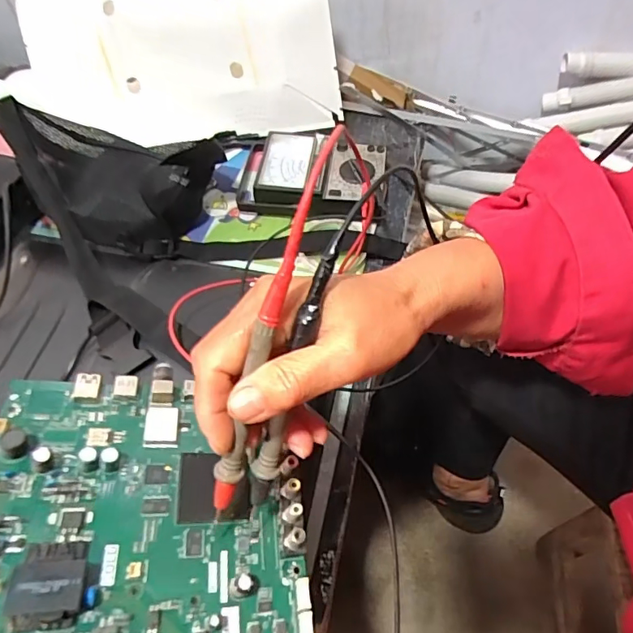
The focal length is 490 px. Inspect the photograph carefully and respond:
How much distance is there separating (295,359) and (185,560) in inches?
5.25

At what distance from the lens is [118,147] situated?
61.4cm

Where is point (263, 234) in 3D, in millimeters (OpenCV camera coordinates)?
(-66, -105, 626)

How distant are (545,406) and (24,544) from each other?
0.358 meters

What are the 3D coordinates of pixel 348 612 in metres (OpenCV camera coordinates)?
(0.044, 0.392, 0.670)

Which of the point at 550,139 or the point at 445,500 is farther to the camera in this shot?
the point at 445,500

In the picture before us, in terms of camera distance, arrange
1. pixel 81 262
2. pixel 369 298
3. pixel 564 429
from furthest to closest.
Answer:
1. pixel 81 262
2. pixel 564 429
3. pixel 369 298

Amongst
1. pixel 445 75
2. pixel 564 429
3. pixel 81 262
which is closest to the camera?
pixel 564 429

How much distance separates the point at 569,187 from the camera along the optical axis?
30.7 centimetres

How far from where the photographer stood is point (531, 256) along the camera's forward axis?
29.1 centimetres

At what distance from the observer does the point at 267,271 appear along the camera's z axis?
1.962 ft

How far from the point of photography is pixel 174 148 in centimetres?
63.7

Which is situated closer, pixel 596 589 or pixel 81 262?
pixel 81 262

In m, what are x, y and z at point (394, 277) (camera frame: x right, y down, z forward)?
(0.042, -0.021, 0.264)

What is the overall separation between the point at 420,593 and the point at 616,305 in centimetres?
53.9

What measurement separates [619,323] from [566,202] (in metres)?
0.083

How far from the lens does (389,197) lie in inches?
26.21

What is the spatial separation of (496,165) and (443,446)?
0.553m

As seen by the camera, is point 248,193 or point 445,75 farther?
point 445,75

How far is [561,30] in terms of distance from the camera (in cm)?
72.7

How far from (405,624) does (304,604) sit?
484 mm

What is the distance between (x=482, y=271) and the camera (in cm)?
27.7

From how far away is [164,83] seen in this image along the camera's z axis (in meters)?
0.671
